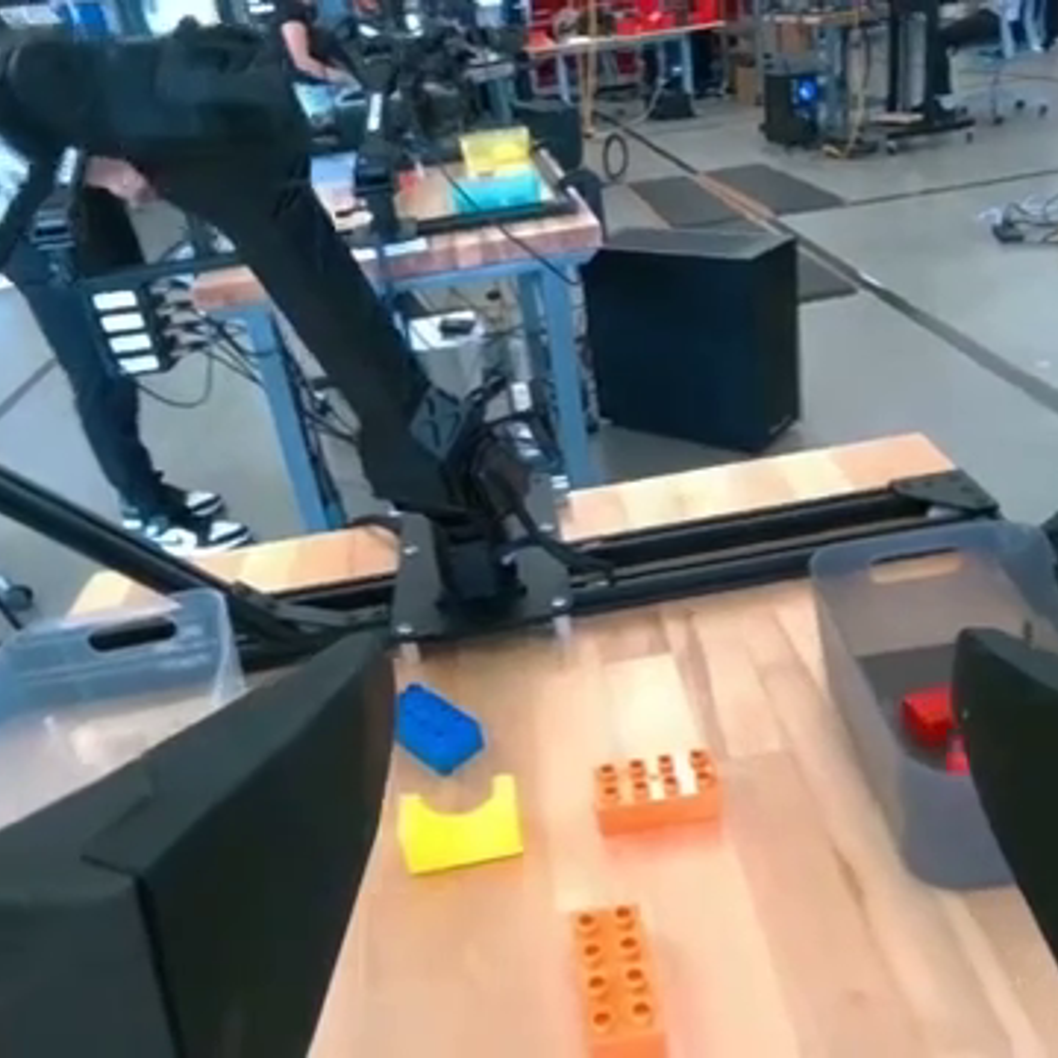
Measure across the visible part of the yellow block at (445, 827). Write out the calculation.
Actual size: about 6.4 cm
Opposite edges: (398, 837), (516, 813)
Size in pixels = sqrt((516 - 398)^2 + (837 - 813)^2) = 120 px
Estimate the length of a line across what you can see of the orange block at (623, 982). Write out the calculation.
Actual size: about 3.2 cm
Opposite edges: (581, 988), (654, 979)
Size in pixels = sqrt((654 - 581)^2 + (988 - 979)^2) = 74 px
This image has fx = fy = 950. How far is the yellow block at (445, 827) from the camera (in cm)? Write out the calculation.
Distance from the camera = focal length * actual size / size in pixels = 950 * 6.4 / 120 = 50.7 cm
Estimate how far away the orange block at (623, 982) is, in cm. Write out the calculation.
Distance from the camera = focal length * actual size / size in pixels = 950 * 3.2 / 74 = 41.1 cm
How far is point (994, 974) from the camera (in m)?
0.407
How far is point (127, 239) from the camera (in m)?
1.825
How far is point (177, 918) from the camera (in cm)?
6.2
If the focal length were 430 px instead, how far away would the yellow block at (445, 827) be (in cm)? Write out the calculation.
Distance from the camera = focal length * actual size / size in pixels = 430 * 6.4 / 120 = 22.9 cm
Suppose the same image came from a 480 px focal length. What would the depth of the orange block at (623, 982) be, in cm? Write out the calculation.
Distance from the camera = focal length * actual size / size in pixels = 480 * 3.2 / 74 = 20.8 cm
